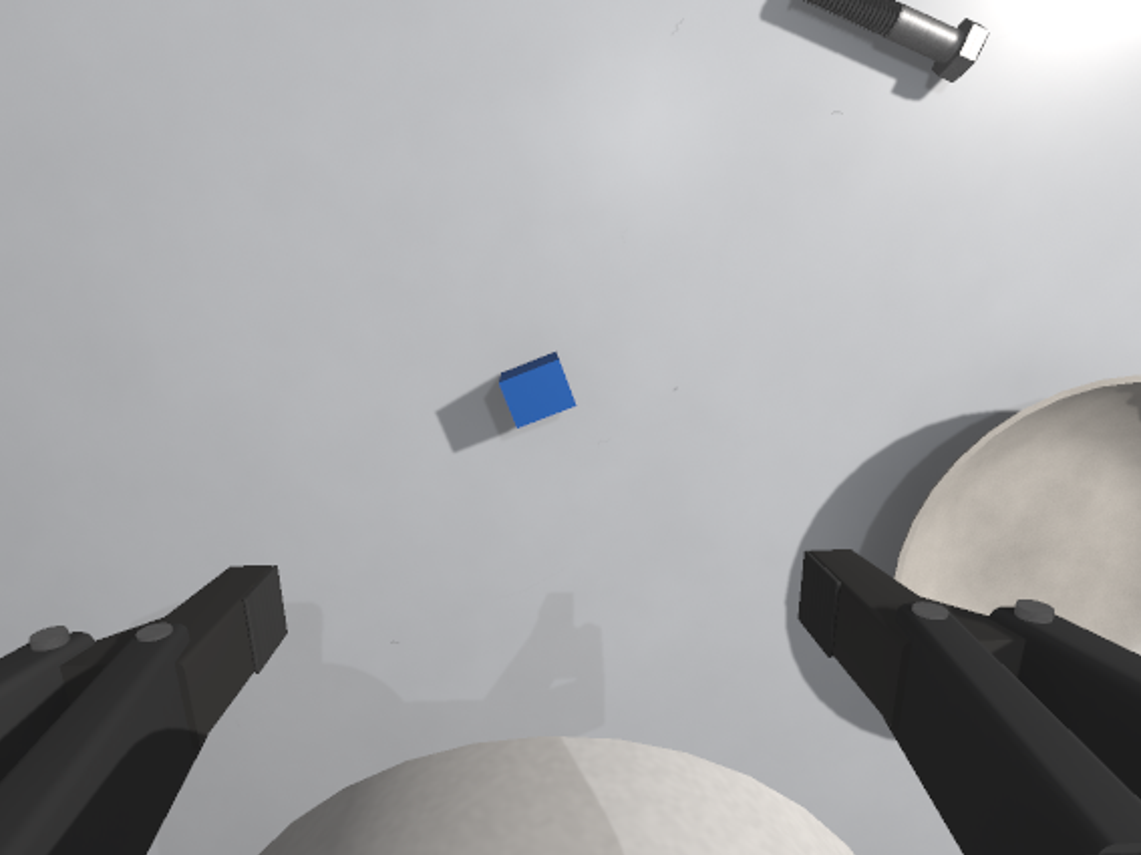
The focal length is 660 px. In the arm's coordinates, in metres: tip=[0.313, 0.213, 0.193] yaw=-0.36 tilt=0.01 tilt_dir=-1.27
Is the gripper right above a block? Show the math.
Block: pixel (536, 389)
Spot straight below the gripper: (534, 420)
Offset right in the picture ~ 0.000 m
Offset up in the picture ~ 0.013 m
Picture right, in the arm's axes = (cos(yaw), sin(yaw)) = (cos(-0.36), sin(-0.36)) = (0.936, -0.352)
Picture up, in the arm's axes = (-sin(yaw), cos(yaw)) = (0.352, 0.936)
Move = offset right * picture right + offset up * picture up = 0.000 * (0.936, -0.352) + 0.013 * (0.352, 0.936) = (0.005, 0.012) m
Target = tip + move = (0.313, 0.213) + (0.005, 0.012) = (0.318, 0.225) m
Distance to move = sqrt(0.005**2 + 0.012**2) = 0.013 m
Lined up (within 0.02 m)? 0.013 < 0.02, so yes
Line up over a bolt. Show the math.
Bolt: pixel (916, 33)
Spot straight below the gripper: (534, 420)
Offset right in the picture ~ 0.151 m
Offset up in the picture ~ 0.144 m
Picture right, in the arm's axes = (cos(yaw), sin(yaw)) = (cos(-0.36), sin(-0.36)) = (0.936, -0.352)
Picture up, in the arm's axes = (-sin(yaw), cos(yaw)) = (0.352, 0.936)
Move = offset right * picture right + offset up * picture up = 0.151 * (0.936, -0.352) + 0.144 * (0.352, 0.936) = (0.192, 0.082) m
Target = tip + move = (0.313, 0.213) + (0.192, 0.082) = (0.505, 0.295) m
Distance to move = sqrt(0.192**2 + 0.082**2) = 0.209 m
Lined up before moving (within 0.02 m)? 0.209 >= 0.02, so no
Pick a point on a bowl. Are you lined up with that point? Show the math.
Bowl: pixel (1069, 516)
Spot straight below the gripper: (534, 420)
Offset right in the picture ~ 0.262 m
Offset up in the picture ~ -0.061 m
Picture right, in the arm's axes = (cos(yaw), sin(yaw)) = (cos(-0.36), sin(-0.36)) = (0.936, -0.352)
Picture up, in the arm's axes = (-sin(yaw), cos(yaw)) = (0.352, 0.936)
Move = offset right * picture right + offset up * picture up = 0.262 * (0.936, -0.352) + (-0.061) * (0.352, 0.936) = (0.224, -0.149) m
Target = tip + move = (0.313, 0.213) + (0.224, -0.149) = (0.537, 0.064) m
Distance to move = sqrt(0.224**2 + (-0.149)**2) = 0.269 m
Lined up (within 0.02 m)? 0.269 >= 0.02, so no
